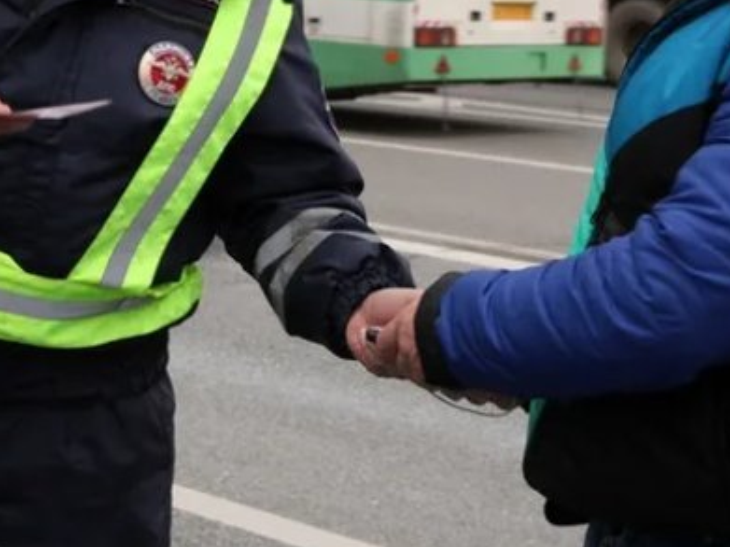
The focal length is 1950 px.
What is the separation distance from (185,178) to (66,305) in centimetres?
22

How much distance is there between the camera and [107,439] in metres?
2.45

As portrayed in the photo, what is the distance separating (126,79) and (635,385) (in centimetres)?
75

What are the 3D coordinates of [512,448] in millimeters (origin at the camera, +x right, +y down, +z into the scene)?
(451, 542, 6221)

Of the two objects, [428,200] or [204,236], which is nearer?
[204,236]

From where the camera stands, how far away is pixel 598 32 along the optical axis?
16.8 metres

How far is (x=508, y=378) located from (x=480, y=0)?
13.7 m

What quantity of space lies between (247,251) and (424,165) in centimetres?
1110

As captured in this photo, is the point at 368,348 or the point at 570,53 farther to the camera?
the point at 570,53

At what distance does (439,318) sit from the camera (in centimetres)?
213

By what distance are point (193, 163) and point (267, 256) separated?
16 cm

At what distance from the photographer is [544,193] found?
40.8ft

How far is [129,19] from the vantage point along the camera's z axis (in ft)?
7.86

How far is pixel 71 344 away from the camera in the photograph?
239 cm

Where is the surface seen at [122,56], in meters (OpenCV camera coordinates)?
(-0.30, -0.27, 2.38)

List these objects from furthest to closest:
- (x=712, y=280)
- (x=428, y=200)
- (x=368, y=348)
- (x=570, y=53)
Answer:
(x=570, y=53) > (x=428, y=200) > (x=368, y=348) > (x=712, y=280)

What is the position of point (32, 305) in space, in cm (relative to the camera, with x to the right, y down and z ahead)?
(-40, 4, 235)

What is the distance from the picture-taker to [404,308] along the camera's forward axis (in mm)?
2267

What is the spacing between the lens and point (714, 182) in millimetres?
1939

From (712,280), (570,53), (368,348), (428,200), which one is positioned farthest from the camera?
(570,53)

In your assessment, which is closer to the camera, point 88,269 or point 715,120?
point 715,120

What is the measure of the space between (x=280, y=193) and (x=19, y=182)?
358 mm

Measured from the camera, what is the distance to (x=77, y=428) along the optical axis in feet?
7.96
